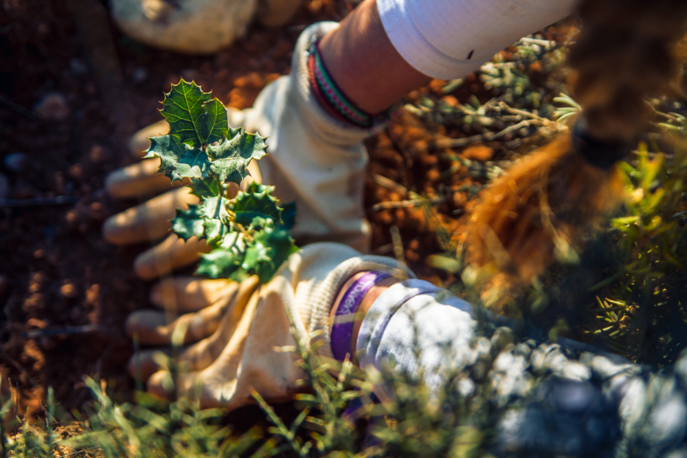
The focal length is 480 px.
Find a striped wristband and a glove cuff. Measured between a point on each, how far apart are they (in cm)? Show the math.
Striped wristband: at (337, 95), depth ≈ 36.3 cm
Glove cuff: at (310, 98), depth ≈ 37.0 cm
Gap across the image ≈ 2.1 cm
Depth gap = 37.0 − 36.3 = 0.7 cm
Straight-line distance = √(gap across the image² + depth gap²) = √(2.1² + 0.7²) = 2.2 cm
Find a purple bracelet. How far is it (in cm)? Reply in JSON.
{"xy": [350, 312], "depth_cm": 32.7}
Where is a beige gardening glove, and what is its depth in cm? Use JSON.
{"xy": [246, 327], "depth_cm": 37.1}
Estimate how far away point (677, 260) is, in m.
0.261
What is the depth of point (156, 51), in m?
0.482
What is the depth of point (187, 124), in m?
0.257
